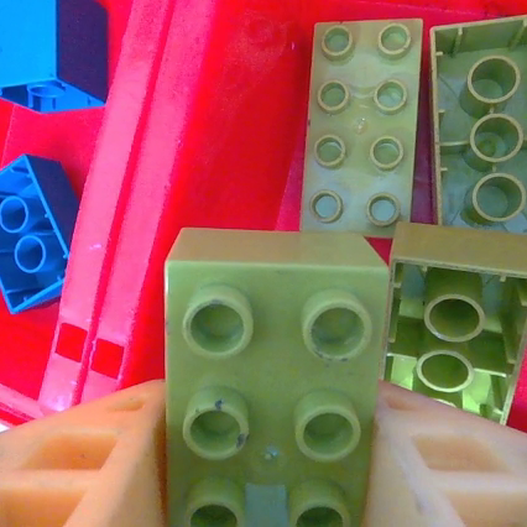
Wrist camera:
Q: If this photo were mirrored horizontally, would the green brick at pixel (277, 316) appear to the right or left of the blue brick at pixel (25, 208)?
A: Left.
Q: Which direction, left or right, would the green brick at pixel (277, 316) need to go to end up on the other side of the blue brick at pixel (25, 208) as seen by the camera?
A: Left.
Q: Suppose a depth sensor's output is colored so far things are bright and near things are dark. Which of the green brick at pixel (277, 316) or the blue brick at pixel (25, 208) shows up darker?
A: The green brick.
